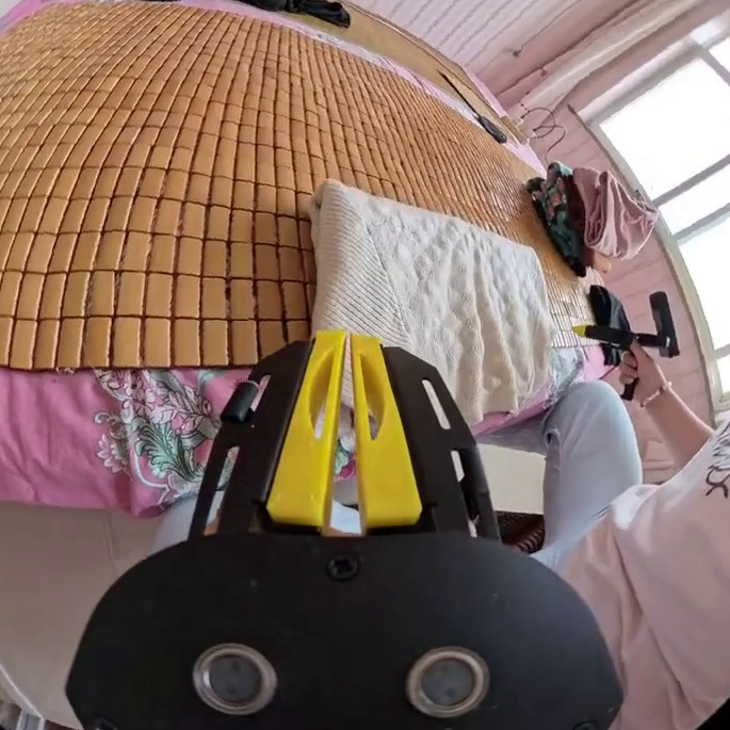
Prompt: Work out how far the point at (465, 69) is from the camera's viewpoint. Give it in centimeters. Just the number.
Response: 129.0

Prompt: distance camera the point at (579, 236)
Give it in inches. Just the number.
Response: 30.1

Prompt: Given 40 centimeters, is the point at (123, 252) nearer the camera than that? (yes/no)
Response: Yes.

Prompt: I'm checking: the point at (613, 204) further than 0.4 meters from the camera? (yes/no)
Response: Yes.

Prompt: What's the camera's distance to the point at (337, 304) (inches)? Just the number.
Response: 10.9

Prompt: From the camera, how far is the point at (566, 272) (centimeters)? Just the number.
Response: 83.7

